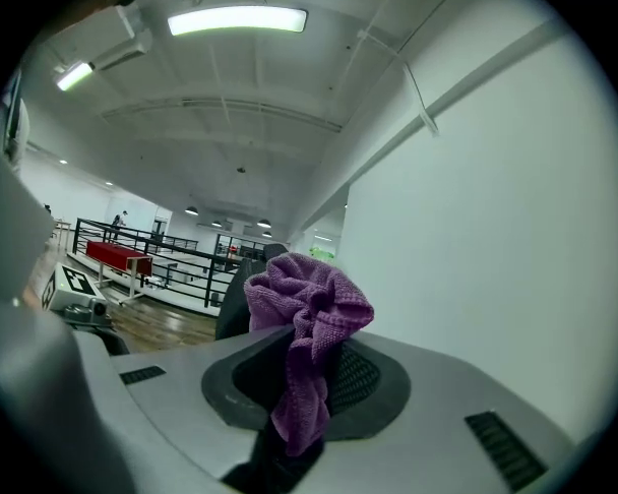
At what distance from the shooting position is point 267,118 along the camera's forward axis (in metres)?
2.187

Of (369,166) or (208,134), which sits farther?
(208,134)

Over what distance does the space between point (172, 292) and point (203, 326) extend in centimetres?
122.7

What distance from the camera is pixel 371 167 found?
3.824 feet

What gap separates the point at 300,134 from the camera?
8.268ft

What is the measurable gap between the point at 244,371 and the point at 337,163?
2.341 m

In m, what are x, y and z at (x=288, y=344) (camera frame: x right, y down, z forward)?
(-0.014, 0.067, 0.094)

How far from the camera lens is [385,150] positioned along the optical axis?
3.125 feet

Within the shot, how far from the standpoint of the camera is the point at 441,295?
0.447 metres

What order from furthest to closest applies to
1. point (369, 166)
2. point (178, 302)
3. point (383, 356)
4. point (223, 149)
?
1. point (223, 149)
2. point (178, 302)
3. point (369, 166)
4. point (383, 356)

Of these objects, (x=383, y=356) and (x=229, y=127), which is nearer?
(x=383, y=356)

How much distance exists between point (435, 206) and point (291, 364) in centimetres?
77.0

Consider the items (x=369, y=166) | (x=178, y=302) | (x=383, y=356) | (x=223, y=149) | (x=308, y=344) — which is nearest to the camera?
(x=383, y=356)

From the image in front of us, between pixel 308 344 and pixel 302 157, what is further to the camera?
pixel 302 157

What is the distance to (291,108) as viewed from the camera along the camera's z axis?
1.921 metres

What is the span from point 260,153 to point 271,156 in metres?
0.260

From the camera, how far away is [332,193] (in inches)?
76.57

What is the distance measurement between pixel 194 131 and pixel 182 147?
0.721 m

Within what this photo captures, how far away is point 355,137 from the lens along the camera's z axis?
1.525m

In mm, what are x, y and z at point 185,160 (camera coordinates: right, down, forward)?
(-3257, -2322, 3061)

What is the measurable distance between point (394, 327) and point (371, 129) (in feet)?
5.204

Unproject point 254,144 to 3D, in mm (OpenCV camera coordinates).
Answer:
(-1169, -2219, 2850)

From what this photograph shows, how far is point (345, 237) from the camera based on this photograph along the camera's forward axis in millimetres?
1424
